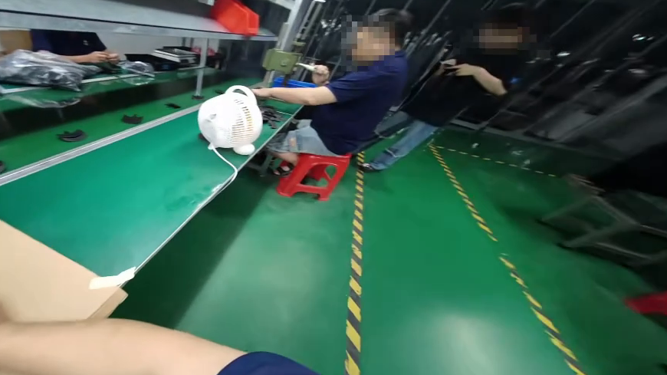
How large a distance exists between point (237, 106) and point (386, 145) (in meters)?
2.189

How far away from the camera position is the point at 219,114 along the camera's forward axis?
0.640m

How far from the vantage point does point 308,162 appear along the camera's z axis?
5.749 feet

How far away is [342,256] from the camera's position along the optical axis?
5.293 ft

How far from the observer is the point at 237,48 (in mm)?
4379

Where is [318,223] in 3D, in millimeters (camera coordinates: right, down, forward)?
(-99, 314, 1707)

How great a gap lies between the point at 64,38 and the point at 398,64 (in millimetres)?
1857

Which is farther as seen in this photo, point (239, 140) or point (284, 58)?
point (284, 58)

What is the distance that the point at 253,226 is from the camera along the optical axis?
1.348m

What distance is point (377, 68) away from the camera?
131.0cm

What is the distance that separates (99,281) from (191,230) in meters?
0.703

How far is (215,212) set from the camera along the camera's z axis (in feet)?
4.052

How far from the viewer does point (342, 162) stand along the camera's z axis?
183.1 cm

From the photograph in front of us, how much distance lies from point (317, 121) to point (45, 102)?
1.459 m

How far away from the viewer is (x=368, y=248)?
187.1cm

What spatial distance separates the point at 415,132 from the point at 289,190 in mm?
1306

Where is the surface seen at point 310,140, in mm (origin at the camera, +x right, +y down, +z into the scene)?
(-137, -378, 1561)

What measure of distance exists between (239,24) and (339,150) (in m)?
1.064

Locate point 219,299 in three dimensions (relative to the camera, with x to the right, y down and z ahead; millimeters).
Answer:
(-454, 647, 946)
